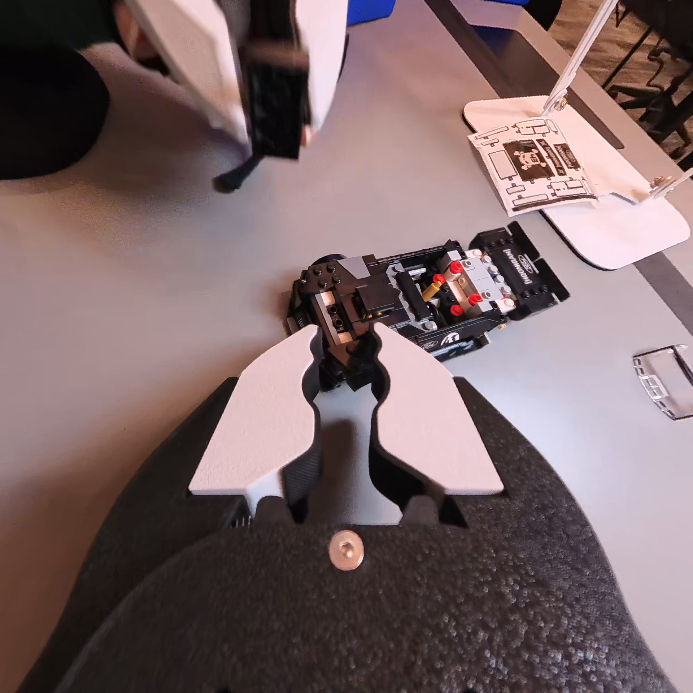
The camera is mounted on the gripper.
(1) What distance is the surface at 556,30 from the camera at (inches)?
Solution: The surface at 556,30 sits about 97.9 inches away.
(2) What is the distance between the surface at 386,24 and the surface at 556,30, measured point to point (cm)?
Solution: Around 360.1 centimeters, point to point.
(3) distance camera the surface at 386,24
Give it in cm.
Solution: Somewhere near 35.0 centimeters.
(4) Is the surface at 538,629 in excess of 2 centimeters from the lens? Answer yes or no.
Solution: yes
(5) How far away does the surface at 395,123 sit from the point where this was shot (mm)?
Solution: I'd say 275 millimeters.
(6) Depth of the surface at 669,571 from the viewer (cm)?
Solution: That's 15.8 centimeters.
